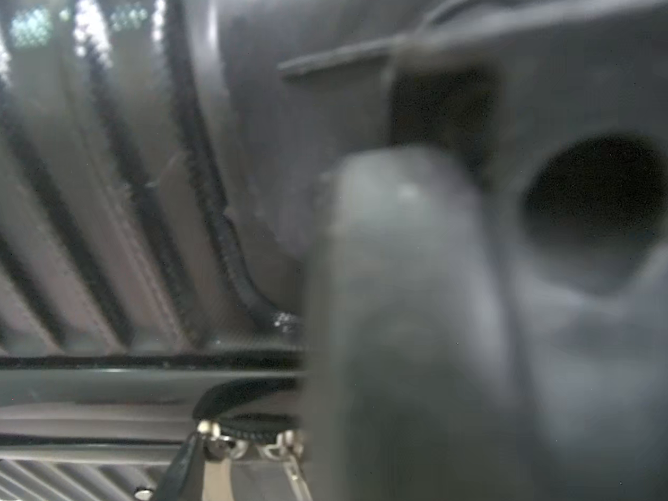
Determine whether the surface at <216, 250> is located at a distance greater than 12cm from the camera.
no
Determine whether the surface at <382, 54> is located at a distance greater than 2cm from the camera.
yes
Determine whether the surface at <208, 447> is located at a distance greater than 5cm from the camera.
yes
